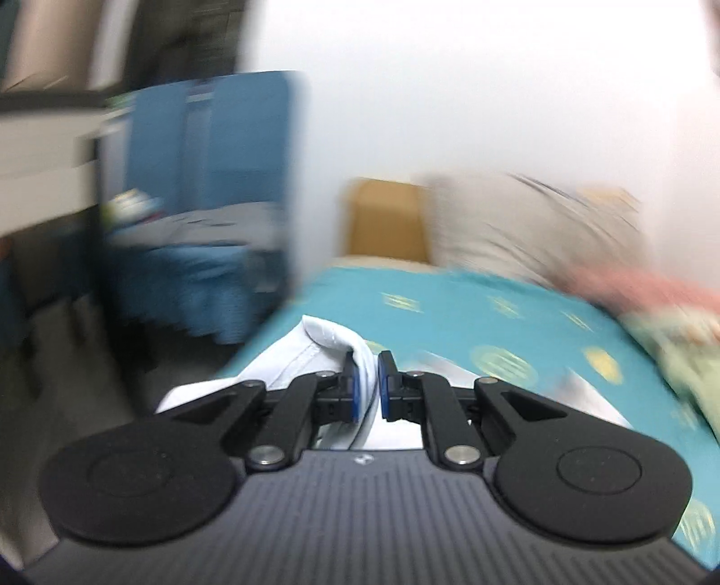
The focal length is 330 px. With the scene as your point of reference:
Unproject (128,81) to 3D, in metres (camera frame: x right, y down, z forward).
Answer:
(-1.174, -0.981, 1.121)

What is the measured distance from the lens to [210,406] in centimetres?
7.4

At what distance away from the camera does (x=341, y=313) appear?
533 millimetres

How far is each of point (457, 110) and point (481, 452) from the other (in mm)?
1016

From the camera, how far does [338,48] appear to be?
0.885 metres

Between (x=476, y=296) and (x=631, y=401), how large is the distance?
35.6cm

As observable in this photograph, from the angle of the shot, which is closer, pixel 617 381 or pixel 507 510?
pixel 507 510

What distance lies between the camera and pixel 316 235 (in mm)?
1090

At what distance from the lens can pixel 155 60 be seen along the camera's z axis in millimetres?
1064

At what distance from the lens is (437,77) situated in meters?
0.863

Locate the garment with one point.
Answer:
(333, 341)

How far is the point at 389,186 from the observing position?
3.029 ft

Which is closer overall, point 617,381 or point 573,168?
point 617,381

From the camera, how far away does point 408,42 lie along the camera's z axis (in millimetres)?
841

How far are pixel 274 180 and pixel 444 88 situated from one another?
23.89 inches

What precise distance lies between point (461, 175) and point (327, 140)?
1.444 ft

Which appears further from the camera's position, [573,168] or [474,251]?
[573,168]

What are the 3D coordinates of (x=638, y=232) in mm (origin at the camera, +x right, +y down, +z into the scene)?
(803, -138, 739)
